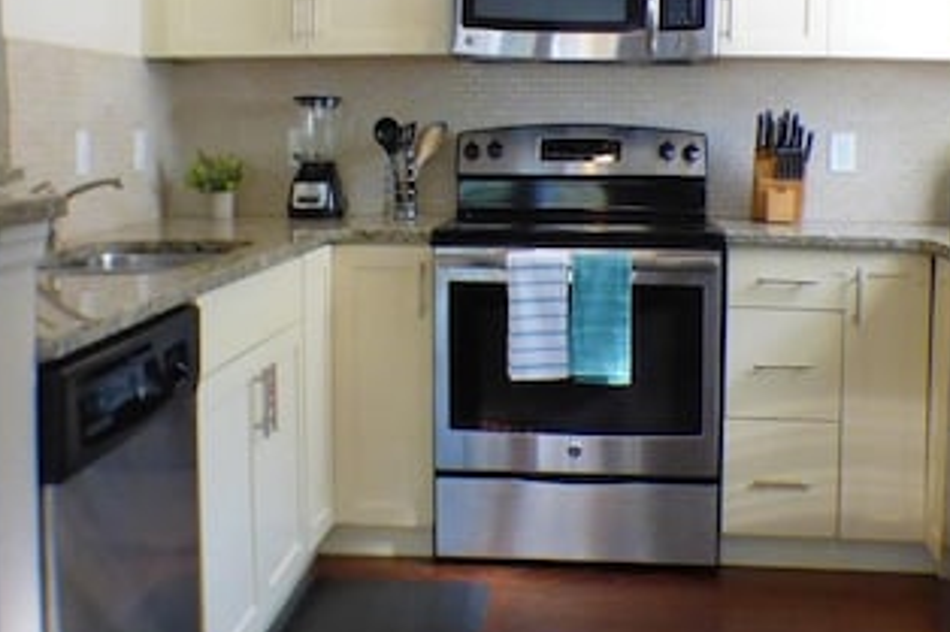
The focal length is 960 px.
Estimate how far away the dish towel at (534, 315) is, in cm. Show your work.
Edge pixels: (539, 249), (539, 382)
True size ≈ 35.9 cm
Size in pixels = 382 - 249 = 133 px
Distance = focal length · true size / size in pixels = 960 · 35.9 / 133 = 259.1 cm
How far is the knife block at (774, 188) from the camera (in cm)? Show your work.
Edge pixels: (778, 152), (778, 225)
True size ≈ 23.1 cm
Size in pixels = 225 - 152 = 73 px
Distance = focal length · true size / size in pixels = 960 · 23.1 / 73 = 303.8 cm
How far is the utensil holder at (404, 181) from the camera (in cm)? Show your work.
Edge pixels: (401, 149), (404, 223)
True size ≈ 23.7 cm
Size in pixels = √((404 - 401)² + (223 - 149)²) = 74 px
Distance = focal length · true size / size in pixels = 960 · 23.7 / 74 = 307.5 cm
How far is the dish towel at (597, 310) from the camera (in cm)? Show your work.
Edge pixels: (602, 251), (600, 386)
True size ≈ 36.2 cm
Size in pixels = √((602 - 600)² + (386 - 251)²) = 135 px
Distance = focal length · true size / size in pixels = 960 · 36.2 / 135 = 257.4 cm
